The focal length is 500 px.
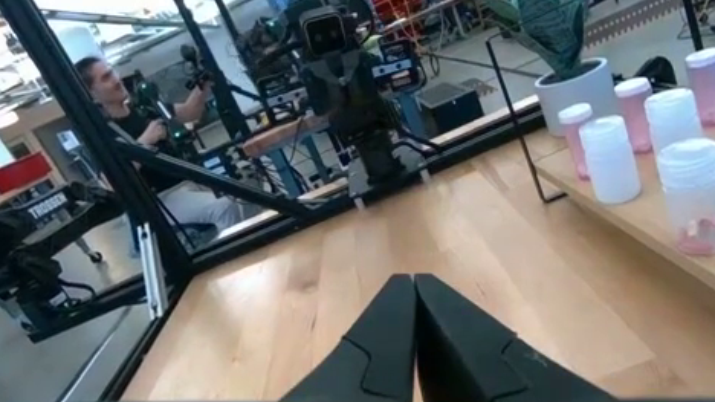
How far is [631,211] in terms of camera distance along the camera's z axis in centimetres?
35.6

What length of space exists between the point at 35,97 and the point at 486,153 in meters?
4.538

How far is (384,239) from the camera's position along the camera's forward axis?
61.8 cm

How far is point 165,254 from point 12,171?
334.8 centimetres

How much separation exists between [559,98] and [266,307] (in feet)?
1.510

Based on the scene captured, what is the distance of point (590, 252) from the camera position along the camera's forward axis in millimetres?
408

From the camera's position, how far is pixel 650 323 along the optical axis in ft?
1.023

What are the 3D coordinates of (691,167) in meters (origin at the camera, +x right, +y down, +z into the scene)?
(0.183, -0.018, 0.263)

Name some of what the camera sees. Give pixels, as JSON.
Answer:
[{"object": "person", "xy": [116, 89]}]

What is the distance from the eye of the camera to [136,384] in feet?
1.808

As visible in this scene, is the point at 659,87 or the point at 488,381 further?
the point at 659,87

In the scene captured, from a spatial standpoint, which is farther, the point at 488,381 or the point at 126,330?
the point at 126,330

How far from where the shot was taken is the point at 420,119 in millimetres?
2685

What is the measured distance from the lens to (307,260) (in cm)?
66.4

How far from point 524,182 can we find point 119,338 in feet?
1.903

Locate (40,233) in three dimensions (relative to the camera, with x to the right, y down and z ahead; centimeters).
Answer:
(-53.5, 5.4, 84.6)

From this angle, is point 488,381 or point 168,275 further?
point 168,275

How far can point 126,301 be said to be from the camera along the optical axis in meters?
0.837
